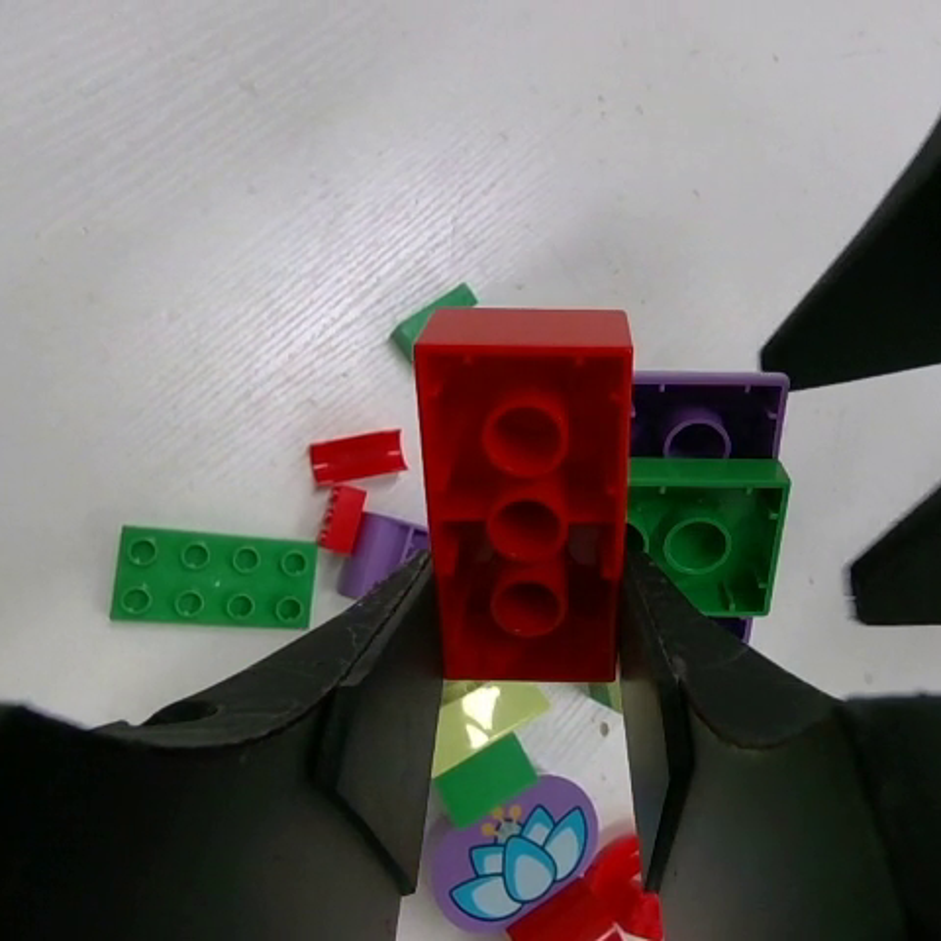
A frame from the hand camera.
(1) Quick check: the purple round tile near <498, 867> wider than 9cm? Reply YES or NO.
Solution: NO
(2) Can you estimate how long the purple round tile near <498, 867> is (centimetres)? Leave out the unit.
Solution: 6.0
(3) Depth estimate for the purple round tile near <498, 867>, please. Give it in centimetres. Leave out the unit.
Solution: 26.5
